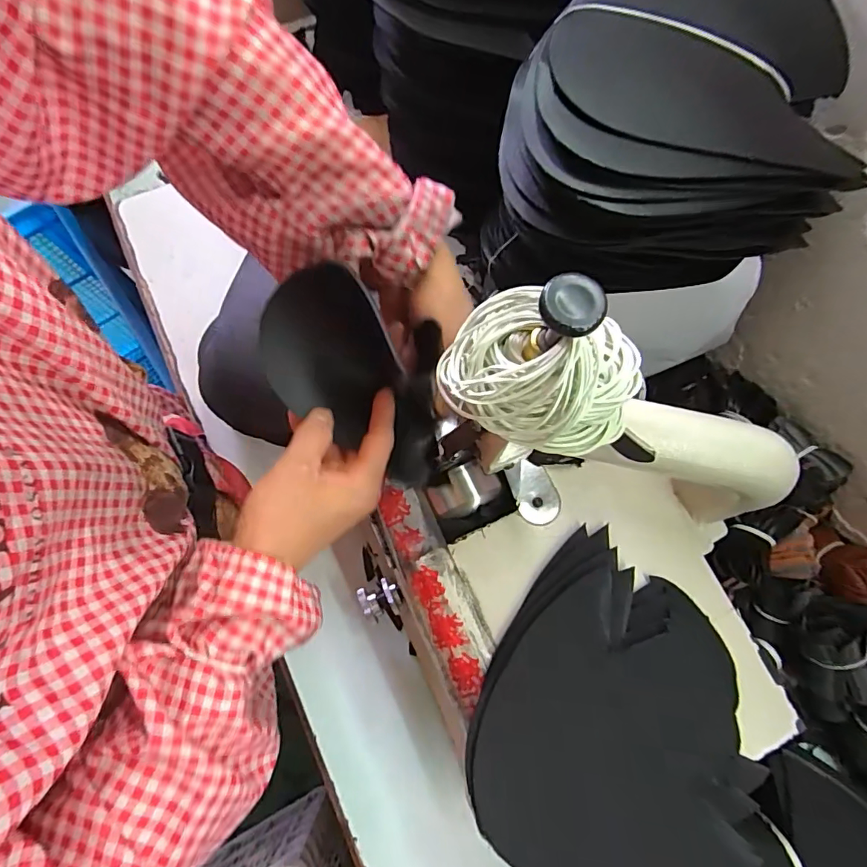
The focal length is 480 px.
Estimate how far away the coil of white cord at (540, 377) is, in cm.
20.3
